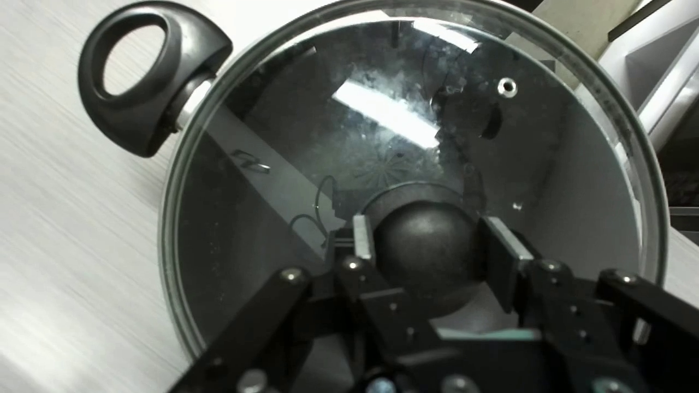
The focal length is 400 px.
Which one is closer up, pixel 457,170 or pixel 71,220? pixel 457,170
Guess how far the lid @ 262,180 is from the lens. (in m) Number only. 0.209
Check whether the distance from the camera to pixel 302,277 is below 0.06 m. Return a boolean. false
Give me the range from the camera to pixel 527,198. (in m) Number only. 0.207
